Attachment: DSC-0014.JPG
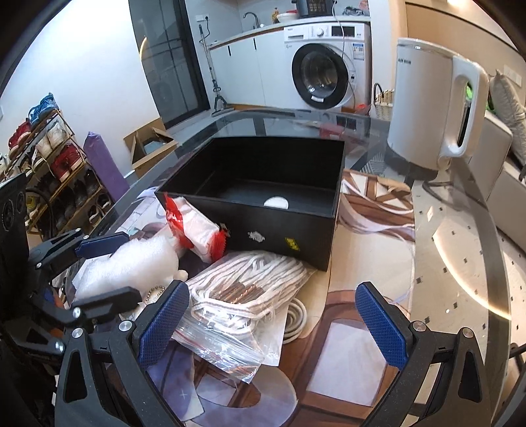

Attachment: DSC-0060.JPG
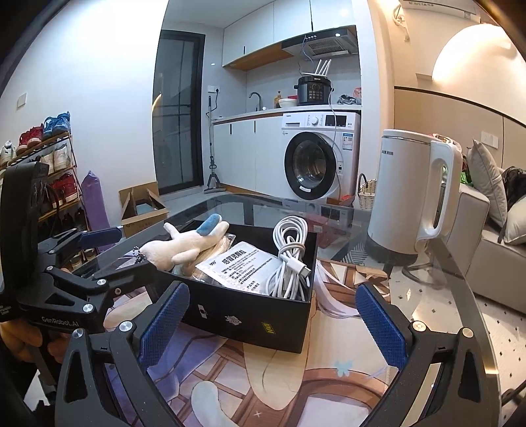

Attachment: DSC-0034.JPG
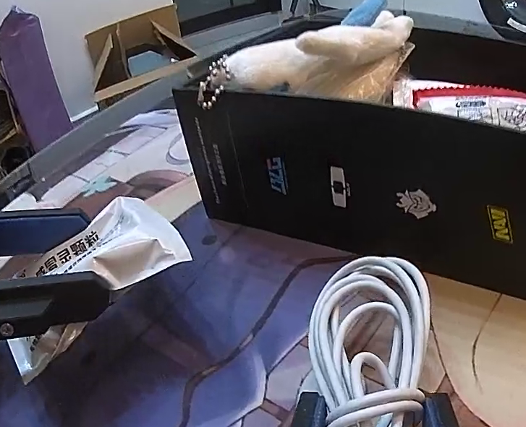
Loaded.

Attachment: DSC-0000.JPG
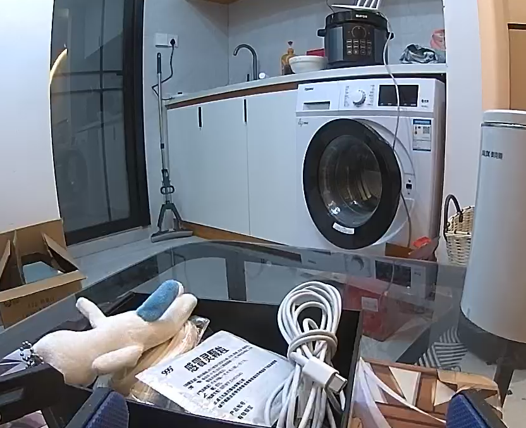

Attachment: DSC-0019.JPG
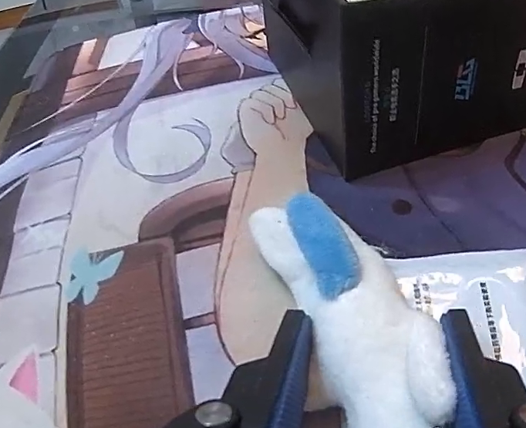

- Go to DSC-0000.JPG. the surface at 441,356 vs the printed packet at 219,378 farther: The surface at 441,356.
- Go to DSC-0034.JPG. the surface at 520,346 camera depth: 0.14 m.
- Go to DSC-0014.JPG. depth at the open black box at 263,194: 0.26 m.
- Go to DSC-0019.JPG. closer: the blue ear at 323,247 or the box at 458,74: The blue ear.
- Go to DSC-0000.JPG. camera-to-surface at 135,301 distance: 0.27 m.
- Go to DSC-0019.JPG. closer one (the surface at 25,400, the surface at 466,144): The surface at 25,400.
